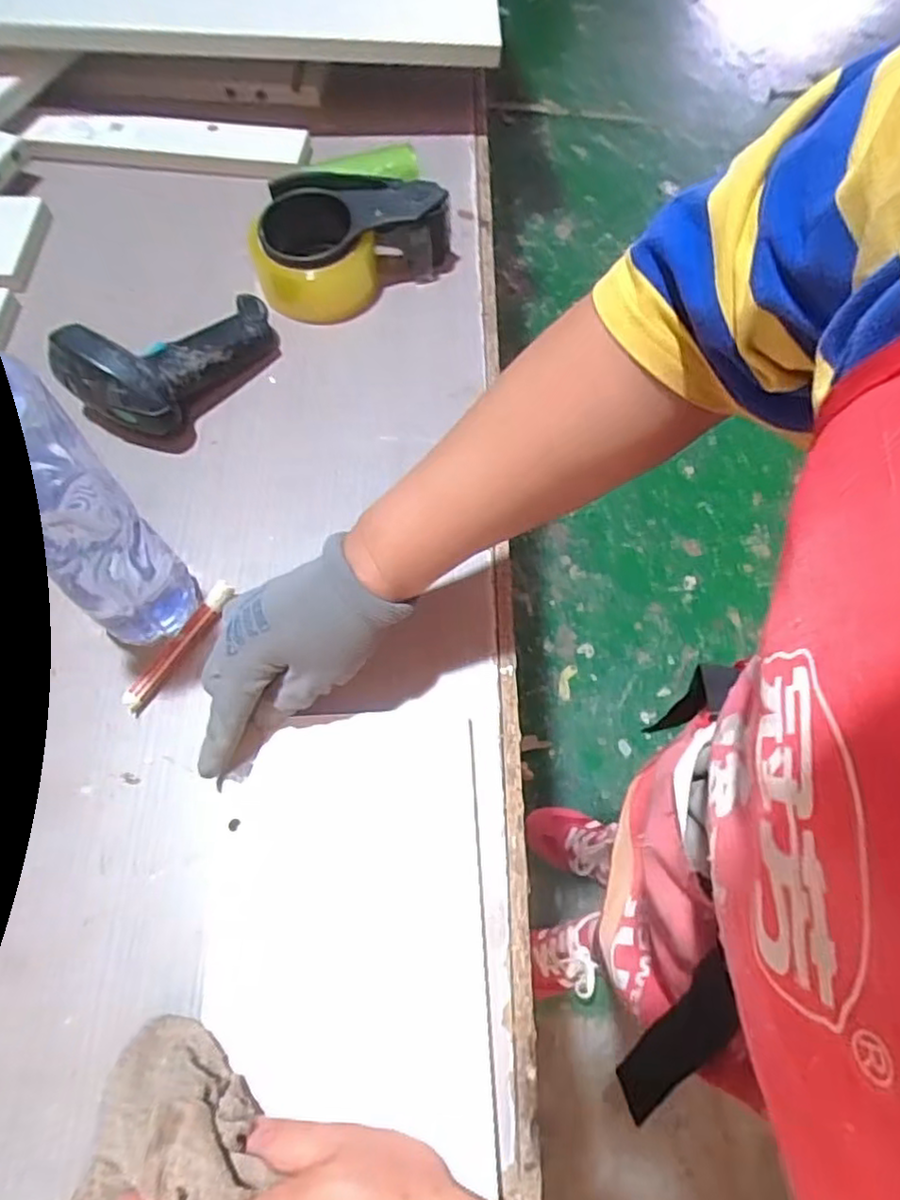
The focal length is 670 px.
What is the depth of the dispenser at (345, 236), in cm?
56.0
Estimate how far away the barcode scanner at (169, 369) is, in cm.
50.9
